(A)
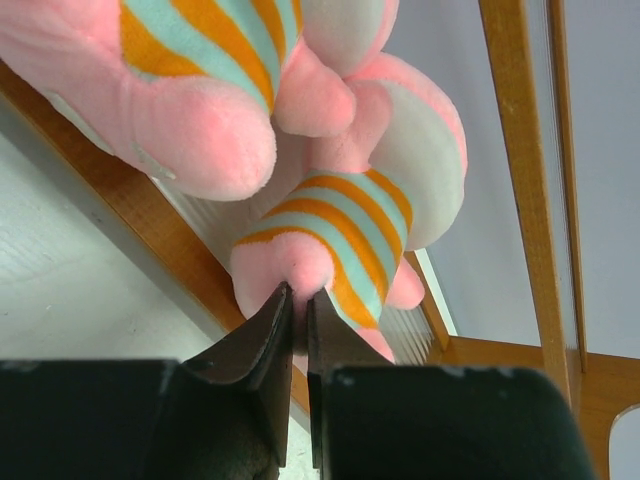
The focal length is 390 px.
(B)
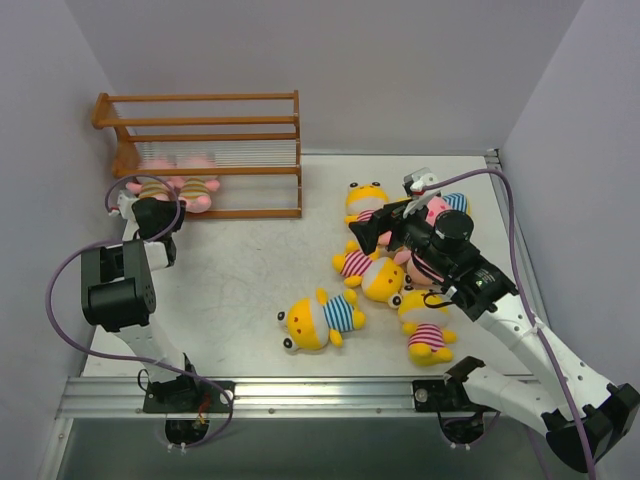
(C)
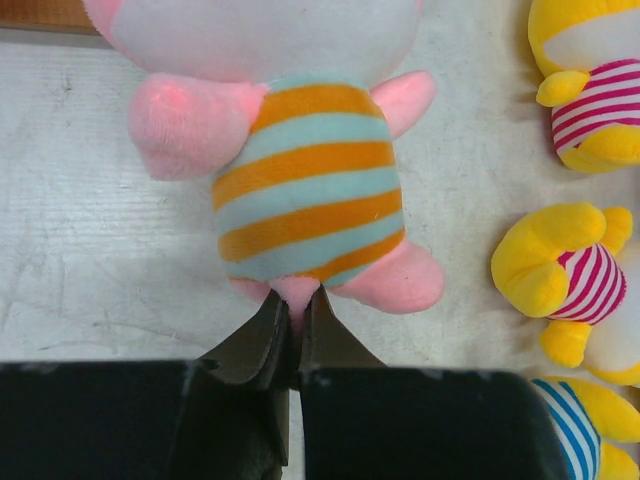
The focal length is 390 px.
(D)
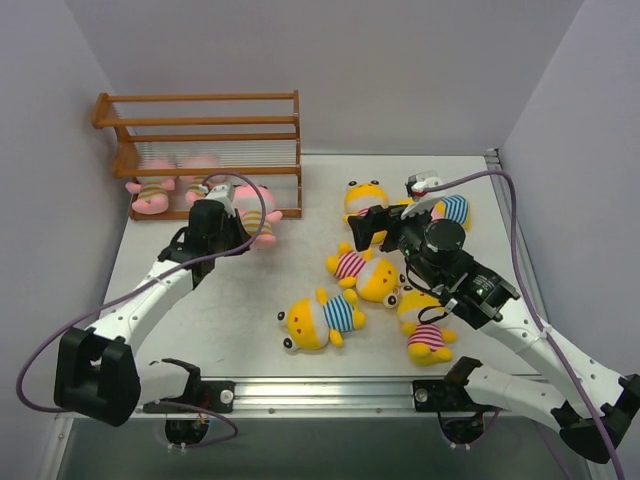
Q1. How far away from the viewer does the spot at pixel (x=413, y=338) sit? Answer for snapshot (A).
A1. 41.6 centimetres

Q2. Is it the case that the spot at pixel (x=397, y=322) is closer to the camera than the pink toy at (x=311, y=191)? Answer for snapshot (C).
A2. no

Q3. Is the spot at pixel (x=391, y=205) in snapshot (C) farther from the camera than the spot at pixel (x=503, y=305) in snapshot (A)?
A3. no

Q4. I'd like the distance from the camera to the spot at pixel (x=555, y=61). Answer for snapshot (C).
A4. 31.6 centimetres

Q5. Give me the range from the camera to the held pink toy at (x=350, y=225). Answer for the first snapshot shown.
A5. 16.5 centimetres

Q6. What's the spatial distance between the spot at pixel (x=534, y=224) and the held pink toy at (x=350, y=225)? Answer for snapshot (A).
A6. 6.9 centimetres

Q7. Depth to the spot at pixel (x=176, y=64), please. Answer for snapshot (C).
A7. 11.3 centimetres

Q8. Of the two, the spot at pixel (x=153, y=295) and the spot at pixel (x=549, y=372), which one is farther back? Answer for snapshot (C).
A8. the spot at pixel (x=549, y=372)

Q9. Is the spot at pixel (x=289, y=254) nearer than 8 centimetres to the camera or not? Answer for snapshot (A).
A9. no

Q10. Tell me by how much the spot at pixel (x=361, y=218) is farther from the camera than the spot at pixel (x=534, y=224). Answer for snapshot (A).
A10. 4.7 centimetres

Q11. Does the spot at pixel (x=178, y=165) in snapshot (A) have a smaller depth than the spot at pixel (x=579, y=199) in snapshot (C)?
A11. yes

